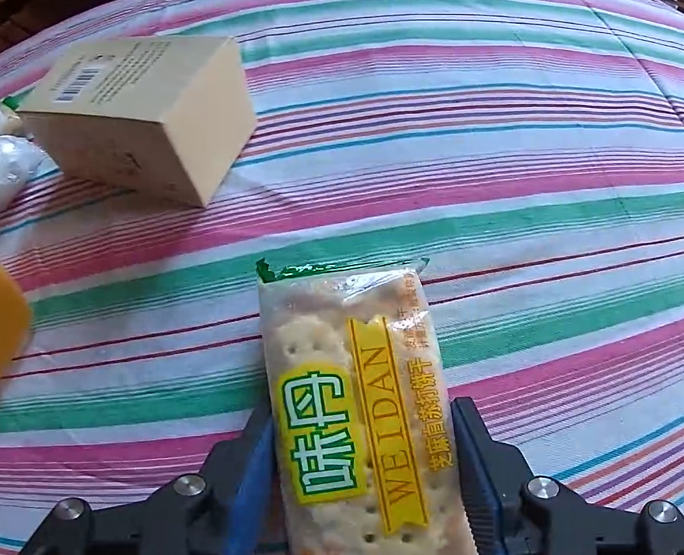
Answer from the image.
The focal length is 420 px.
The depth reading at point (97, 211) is 168 mm.
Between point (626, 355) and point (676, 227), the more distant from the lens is point (676, 227).
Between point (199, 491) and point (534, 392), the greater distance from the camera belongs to point (534, 392).
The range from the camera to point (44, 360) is 138 mm.
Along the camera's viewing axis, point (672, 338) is 132 mm out.
